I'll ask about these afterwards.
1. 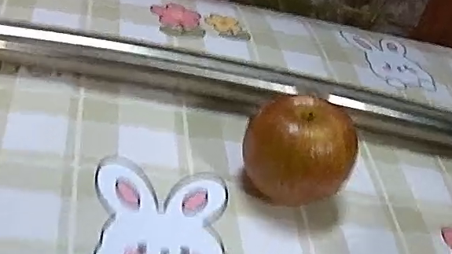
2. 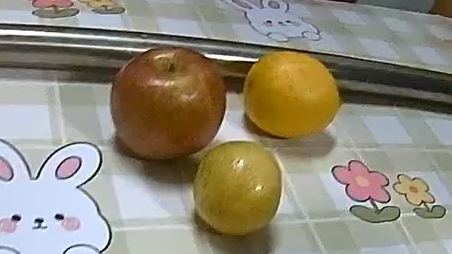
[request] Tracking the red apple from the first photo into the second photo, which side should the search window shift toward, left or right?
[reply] left
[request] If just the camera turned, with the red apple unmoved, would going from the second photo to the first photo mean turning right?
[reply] no
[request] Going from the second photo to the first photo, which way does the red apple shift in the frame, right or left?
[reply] right
